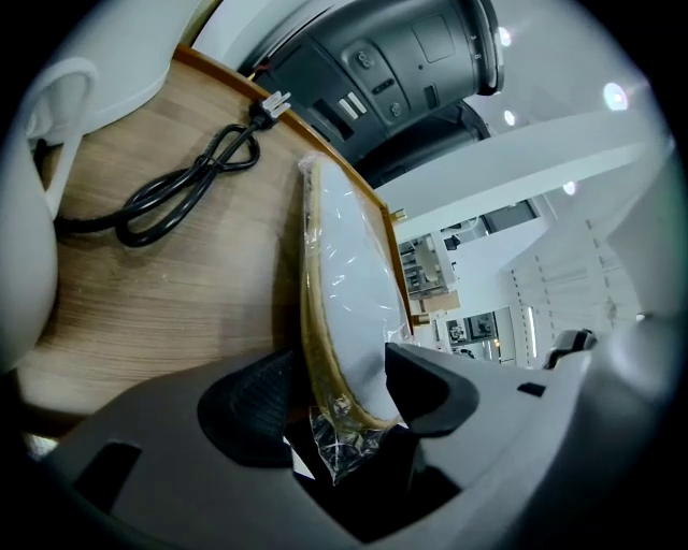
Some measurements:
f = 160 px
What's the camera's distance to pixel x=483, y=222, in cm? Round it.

361 cm

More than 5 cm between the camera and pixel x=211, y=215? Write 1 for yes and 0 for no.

1

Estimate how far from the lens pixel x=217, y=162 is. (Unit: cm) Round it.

7 cm

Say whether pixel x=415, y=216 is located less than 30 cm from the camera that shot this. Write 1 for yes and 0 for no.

0

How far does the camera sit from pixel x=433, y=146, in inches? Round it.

28 in

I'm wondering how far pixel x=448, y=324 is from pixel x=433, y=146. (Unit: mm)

4493 mm

